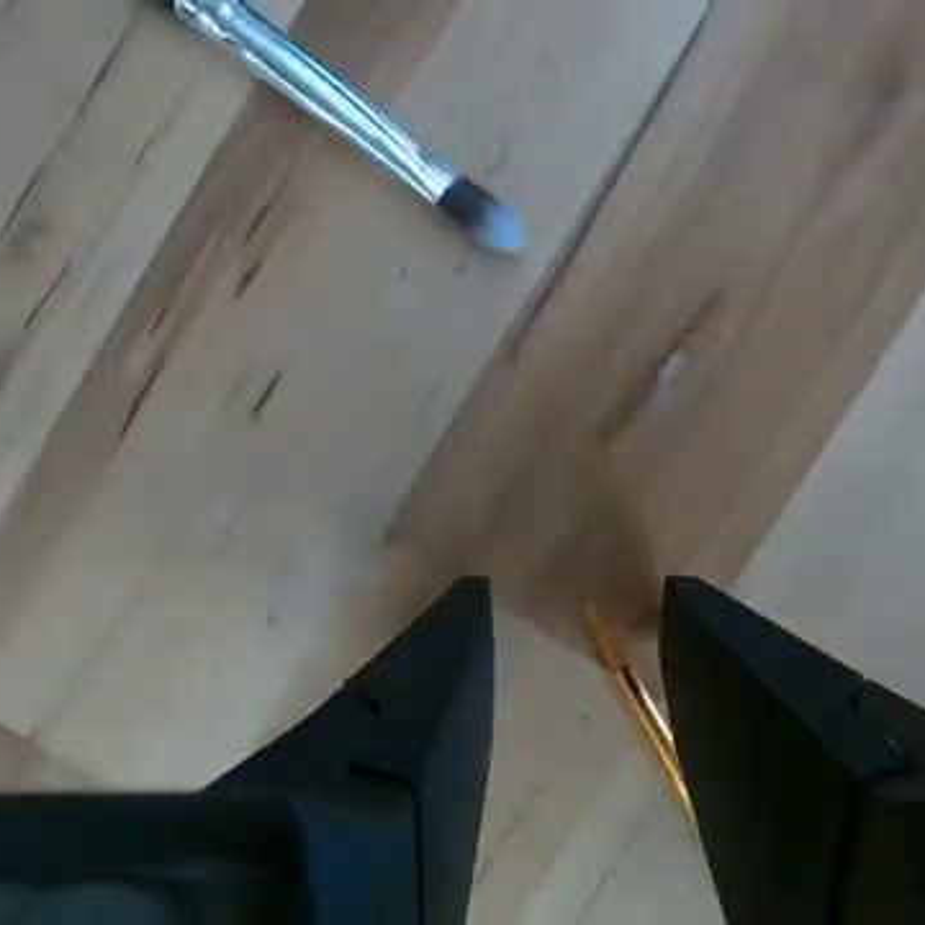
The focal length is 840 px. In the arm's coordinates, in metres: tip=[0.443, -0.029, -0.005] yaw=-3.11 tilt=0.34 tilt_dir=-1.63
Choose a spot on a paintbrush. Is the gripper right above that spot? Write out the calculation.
Paintbrush: pixel (278, 50)
Spot straight below the gripper: (588, 600)
Gap right in the picture ≈ -0.040 m
Gap up in the picture ≈ 0.069 m
Picture right, in the arm's axes = (cos(yaw), sin(yaw)) = (cos(-3.11), sin(-3.11)) = (-1.000, -0.032)
Picture up, in the arm's axes = (-sin(yaw), cos(yaw)) = (0.032, -1.000)
Move = gap right × picture right + gap up × picture up = -0.040 × (-1.000, -0.032) + 0.069 × (0.032, -1.000) = (0.042, -0.068) m
New position = tip + move = (0.443, -0.029) + (0.042, -0.068) = (0.485, -0.097) m
Distance to move = √(0.042² + (-0.068)²) = 0.080 m
Lined up (within 0.02 m)? 0.080 ≥ 0.02, so no
